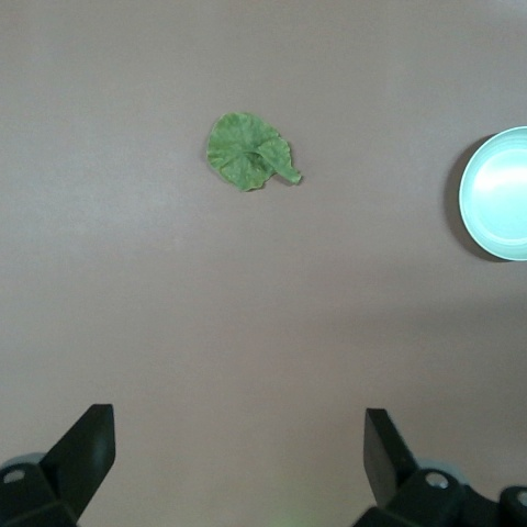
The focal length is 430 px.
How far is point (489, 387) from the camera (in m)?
0.686
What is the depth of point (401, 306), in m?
0.670
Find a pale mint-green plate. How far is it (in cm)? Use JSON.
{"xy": [524, 193], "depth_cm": 64.8}
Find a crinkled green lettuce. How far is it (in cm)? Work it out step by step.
Position in the image: (249, 152)
Endpoints: (206, 157), (289, 144)
Size in the image = √((289 - 206)² + (157 - 144)²) = 84 px
Real size ≈ 12.3 cm
Distance from the camera = focal length · real size / size in the image = 430 · 12.3 / 84 = 63.0 cm
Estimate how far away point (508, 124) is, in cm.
64.2
